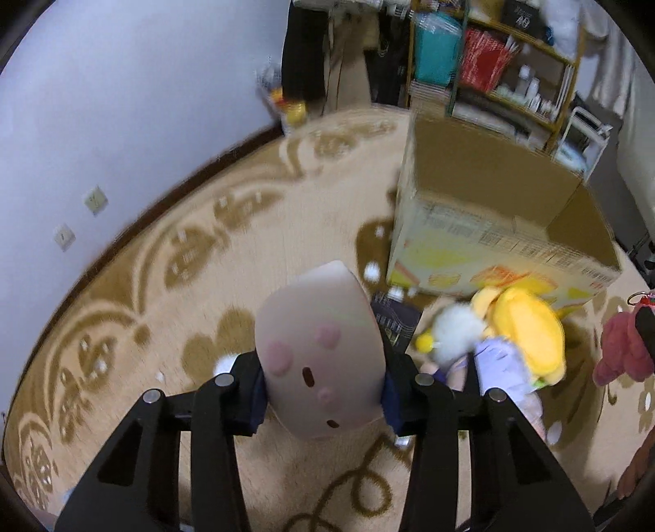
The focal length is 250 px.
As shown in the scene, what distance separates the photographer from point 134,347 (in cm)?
20.6

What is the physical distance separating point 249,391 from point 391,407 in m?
0.05

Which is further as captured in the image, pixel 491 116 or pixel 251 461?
pixel 491 116

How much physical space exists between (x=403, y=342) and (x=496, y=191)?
22.5cm

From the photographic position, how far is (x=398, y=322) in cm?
20.3

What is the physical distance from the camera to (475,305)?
0.19 metres

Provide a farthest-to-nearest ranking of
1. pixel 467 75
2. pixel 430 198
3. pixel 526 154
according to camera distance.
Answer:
pixel 467 75
pixel 430 198
pixel 526 154

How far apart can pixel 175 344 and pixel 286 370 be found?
189 millimetres

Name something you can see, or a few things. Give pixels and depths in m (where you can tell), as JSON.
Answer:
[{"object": "box", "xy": [491, 213]}, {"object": "yellow plush", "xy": [528, 327], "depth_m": 0.144}, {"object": "lilac soft toy", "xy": [500, 364], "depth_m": 0.134}, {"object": "pale pink squishy toy", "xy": [319, 348], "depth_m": 0.081}, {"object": "beige patterned carpet", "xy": [205, 254], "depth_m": 0.275}, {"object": "dark booklet", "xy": [395, 323], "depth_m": 0.203}]

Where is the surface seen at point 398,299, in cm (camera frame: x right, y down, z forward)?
(6.5, 2.9, 21.5)

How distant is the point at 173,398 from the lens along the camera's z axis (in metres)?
0.07

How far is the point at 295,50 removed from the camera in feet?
2.34

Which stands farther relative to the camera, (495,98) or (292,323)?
(495,98)

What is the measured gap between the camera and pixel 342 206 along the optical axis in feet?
0.97

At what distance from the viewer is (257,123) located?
42.49 inches

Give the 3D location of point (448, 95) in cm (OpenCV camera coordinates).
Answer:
(50.1, -68.9, 75.0)

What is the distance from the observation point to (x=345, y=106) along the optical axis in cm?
98.1

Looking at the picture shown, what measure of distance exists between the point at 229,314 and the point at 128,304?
15.7cm
